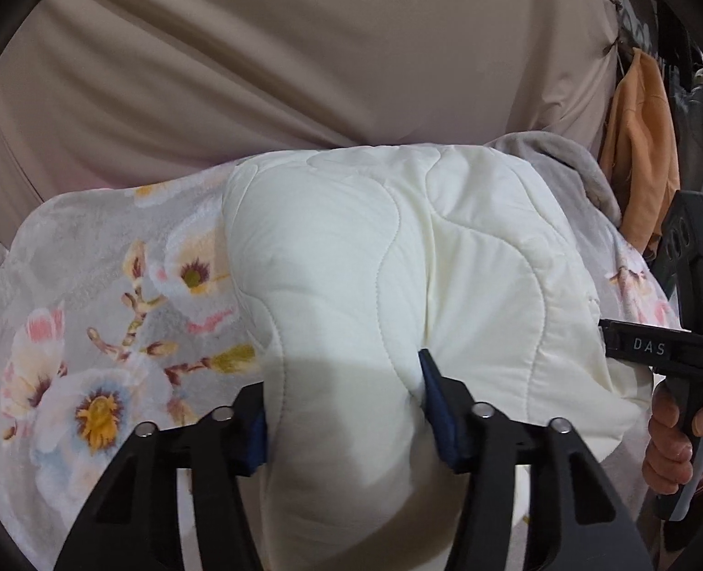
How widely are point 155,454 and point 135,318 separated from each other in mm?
253

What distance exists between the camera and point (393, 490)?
0.08m

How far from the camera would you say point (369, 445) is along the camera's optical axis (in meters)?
0.08

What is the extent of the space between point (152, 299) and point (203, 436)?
10.04 inches

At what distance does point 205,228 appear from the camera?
290 mm

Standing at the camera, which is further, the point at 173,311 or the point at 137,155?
the point at 137,155

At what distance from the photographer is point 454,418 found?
0.08 m

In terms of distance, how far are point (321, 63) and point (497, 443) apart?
0.44 m

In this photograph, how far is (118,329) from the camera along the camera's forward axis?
0.22m

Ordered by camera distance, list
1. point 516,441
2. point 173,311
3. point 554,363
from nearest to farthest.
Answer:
point 516,441, point 554,363, point 173,311

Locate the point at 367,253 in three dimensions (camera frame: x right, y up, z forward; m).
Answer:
(0.007, 0.014, 0.125)

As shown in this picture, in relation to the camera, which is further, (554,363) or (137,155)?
(137,155)

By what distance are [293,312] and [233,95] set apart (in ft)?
1.24

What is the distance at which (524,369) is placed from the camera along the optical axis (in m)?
0.12

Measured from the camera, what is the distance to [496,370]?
0.12 meters

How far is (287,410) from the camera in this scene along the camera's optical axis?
8.7 centimetres

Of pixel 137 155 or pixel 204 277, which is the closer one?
pixel 204 277

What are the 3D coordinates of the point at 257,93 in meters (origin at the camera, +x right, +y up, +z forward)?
(-0.137, 0.280, 0.327)

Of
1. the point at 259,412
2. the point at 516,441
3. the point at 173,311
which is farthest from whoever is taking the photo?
the point at 173,311

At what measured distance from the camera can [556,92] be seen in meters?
0.35

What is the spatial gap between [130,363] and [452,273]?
0.28 meters

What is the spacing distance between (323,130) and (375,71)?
13.3 centimetres

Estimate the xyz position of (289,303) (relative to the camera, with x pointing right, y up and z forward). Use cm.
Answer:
(-2.3, -0.7, 10.4)
